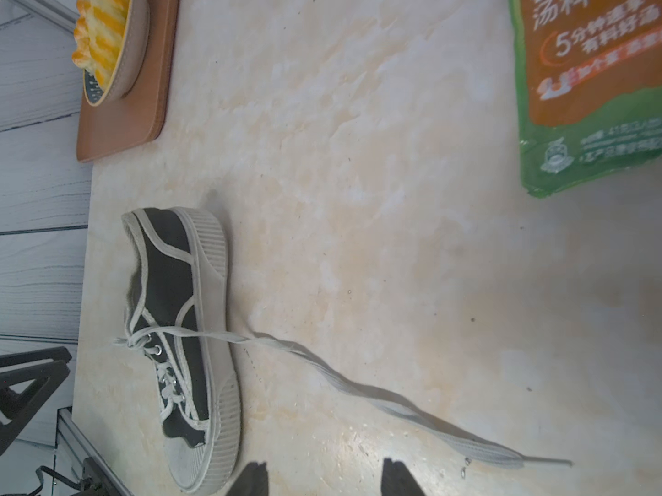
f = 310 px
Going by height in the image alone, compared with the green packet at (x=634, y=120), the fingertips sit lower.
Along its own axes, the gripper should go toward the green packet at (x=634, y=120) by 12 centimeters to the right and 9 centimeters up.
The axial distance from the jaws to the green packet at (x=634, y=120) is 7 centimeters.
